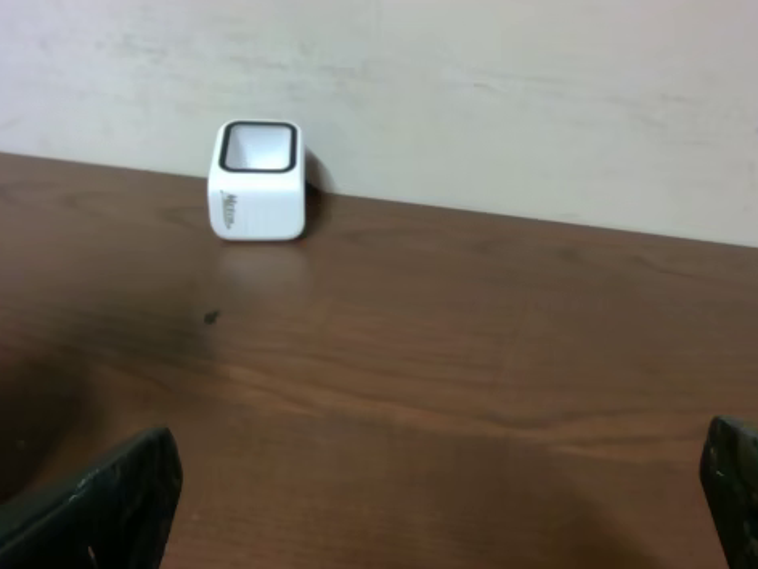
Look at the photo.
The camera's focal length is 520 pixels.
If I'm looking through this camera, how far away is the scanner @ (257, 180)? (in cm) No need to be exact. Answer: 47
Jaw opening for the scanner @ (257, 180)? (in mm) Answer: 88
